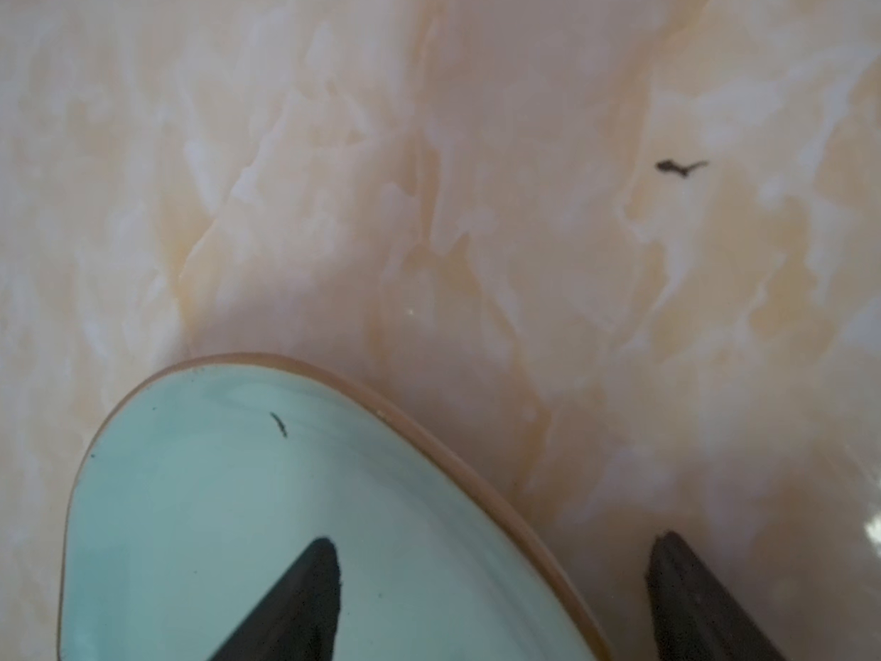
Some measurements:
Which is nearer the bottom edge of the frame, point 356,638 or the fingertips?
Point 356,638.
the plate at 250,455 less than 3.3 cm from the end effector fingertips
No.
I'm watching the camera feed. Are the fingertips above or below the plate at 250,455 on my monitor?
Below.
